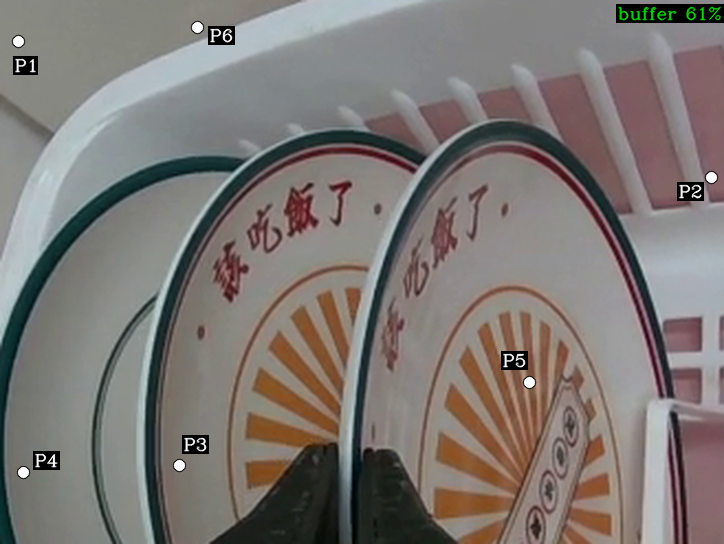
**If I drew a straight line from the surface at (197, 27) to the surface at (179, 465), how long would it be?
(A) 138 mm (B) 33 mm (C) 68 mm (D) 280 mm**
D

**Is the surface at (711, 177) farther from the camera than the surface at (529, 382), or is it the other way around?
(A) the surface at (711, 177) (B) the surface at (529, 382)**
A

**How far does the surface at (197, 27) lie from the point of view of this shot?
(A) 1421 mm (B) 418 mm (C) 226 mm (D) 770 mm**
B

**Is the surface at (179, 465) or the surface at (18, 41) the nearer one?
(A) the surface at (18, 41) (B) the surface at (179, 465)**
B

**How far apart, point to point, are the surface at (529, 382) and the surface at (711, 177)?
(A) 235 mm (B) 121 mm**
B

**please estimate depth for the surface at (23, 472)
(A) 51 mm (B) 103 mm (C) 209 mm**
C

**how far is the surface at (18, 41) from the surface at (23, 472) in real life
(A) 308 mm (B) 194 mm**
A

